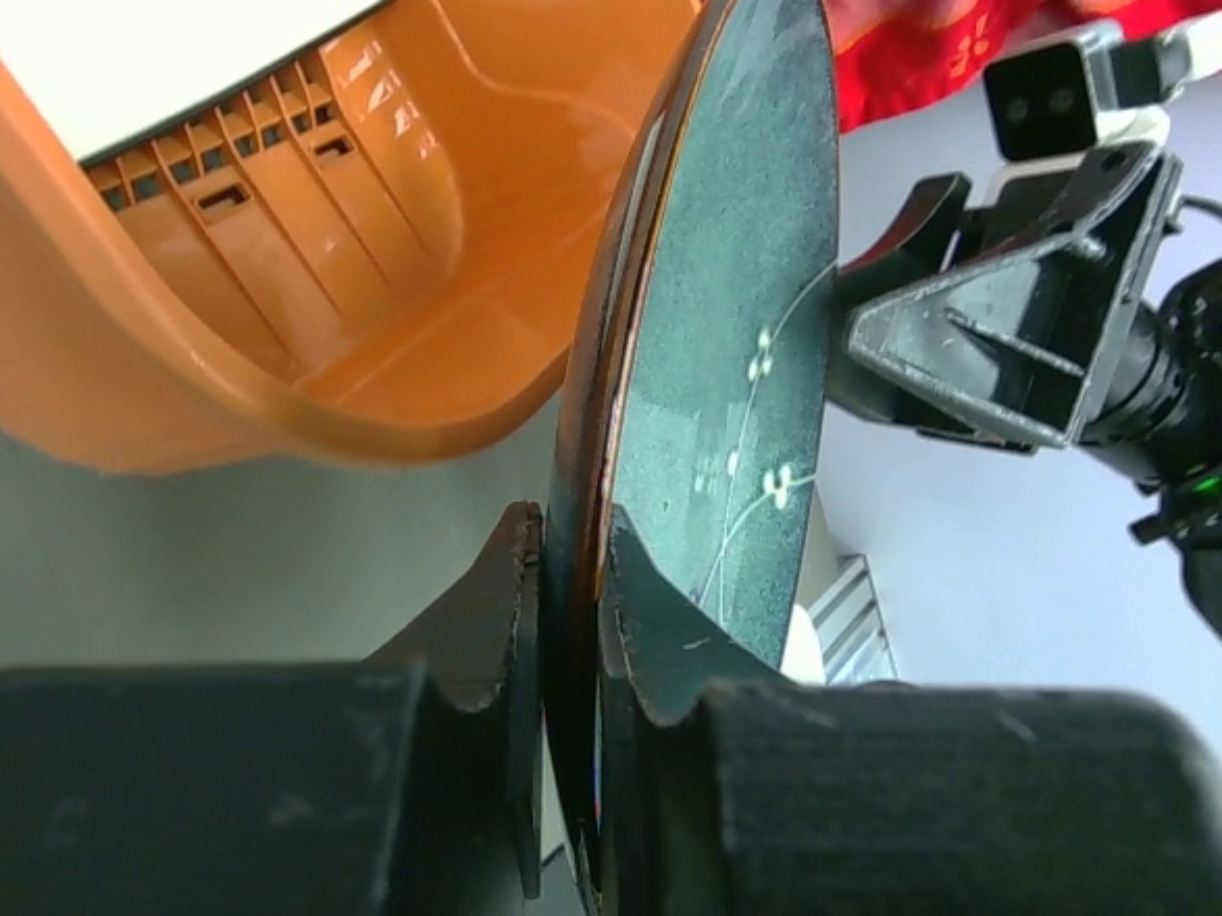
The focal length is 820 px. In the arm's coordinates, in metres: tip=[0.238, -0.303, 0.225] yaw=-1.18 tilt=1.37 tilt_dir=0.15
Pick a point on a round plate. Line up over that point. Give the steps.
Round plate: at (692, 406)
Going straight down, the gripper lands at: (116, 620)
Error right in the image ≈ 0.042 m
Error up in the image ≈ 0.036 m
Image right, in the arm's axes = (cos(yaw), sin(yaw)) = (cos(-1.18), sin(-1.18)) = (0.381, -0.925)
Image up, in the arm's axes = (-sin(yaw), cos(yaw)) = (0.925, 0.381)
Move = error right × image right + error up × image up = 0.042 × (0.381, -0.925) + 0.036 × (0.925, 0.381) = (0.049, -0.025) m
Target = tip + move = (0.238, -0.303) + (0.049, -0.025) = (0.287, -0.328) m
Length of the move = √(0.049² + (-0.025)²) = 0.055 m
Already lined up (within 0.02 m)? 0.055 ≥ 0.02, so no
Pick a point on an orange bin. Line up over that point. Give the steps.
Orange bin: at (332, 269)
Going straight down, the gripper lands at: (116, 620)
Error right in the image ≈ 0.044 m
Error up in the image ≈ 0.147 m
Image right, in the arm's axes = (cos(yaw), sin(yaw)) = (cos(-1.18), sin(-1.18)) = (0.381, -0.925)
Image up, in the arm's axes = (-sin(yaw), cos(yaw)) = (0.925, 0.381)
Move = error right × image right + error up × image up = 0.044 × (0.381, -0.925) + 0.147 × (0.925, 0.381) = (0.153, 0.015) m
Target = tip + move = (0.238, -0.303) + (0.153, 0.015) = (0.391, -0.288) m
Length of the move = √(0.153² + 0.015²) = 0.154 m
Already lined up (within 0.02 m)? 0.154 ≥ 0.02, so no
